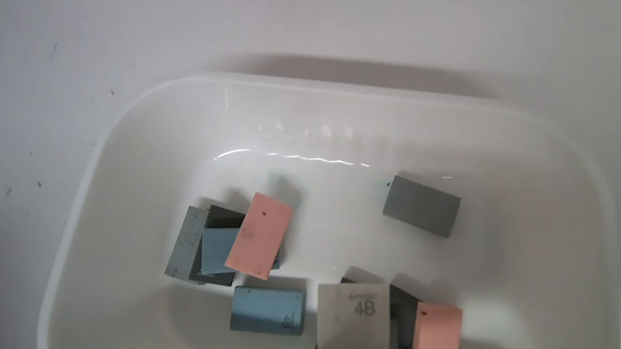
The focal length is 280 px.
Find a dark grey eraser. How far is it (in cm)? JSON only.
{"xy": [420, 205], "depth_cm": 18.2}
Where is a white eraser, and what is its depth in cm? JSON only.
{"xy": [353, 306], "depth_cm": 9.6}
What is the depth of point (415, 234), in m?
0.186
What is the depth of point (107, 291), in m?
0.152
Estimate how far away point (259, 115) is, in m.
0.172
